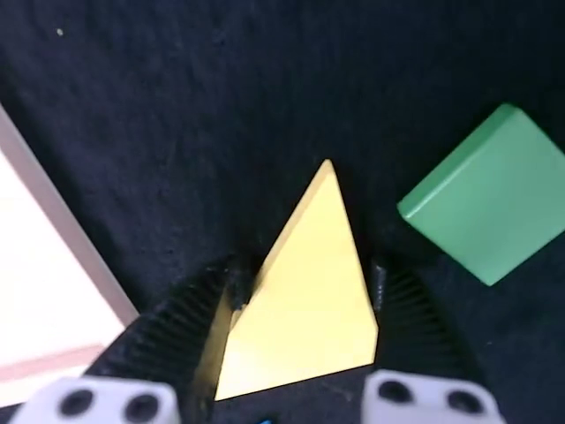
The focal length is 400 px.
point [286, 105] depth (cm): 9.8
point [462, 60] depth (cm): 9.1
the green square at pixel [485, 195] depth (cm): 9.7
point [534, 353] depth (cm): 13.3
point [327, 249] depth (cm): 11.4
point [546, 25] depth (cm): 8.7
